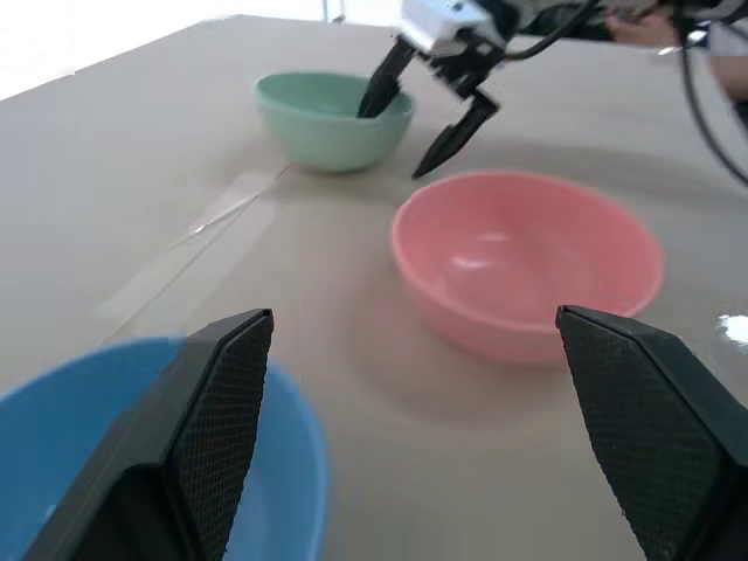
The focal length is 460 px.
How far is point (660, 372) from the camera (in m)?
0.068
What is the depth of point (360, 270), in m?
0.304
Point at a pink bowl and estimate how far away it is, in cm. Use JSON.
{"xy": [494, 248], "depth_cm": 31.2}
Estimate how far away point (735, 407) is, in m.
0.062
